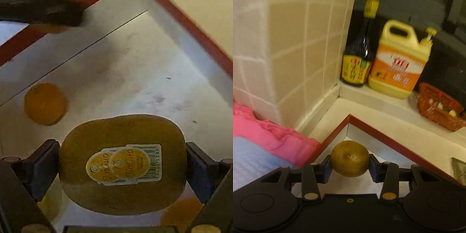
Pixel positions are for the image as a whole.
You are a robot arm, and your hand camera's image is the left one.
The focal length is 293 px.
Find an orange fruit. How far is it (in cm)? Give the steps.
Location: (45, 103)
Opposite edges: (31, 87), (59, 121)
Apparent size = sqrt((59 - 31)^2 + (121 - 87)^2) = 44 px
Actual size ≈ 4.4 cm
Depth = focal length * actual size / apparent size = 293 * 4.4 / 44 = 29.3 cm
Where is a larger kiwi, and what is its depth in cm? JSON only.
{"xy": [123, 165], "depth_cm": 11.3}
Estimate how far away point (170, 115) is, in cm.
24.5
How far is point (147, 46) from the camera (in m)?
0.297
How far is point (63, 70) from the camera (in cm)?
32.2
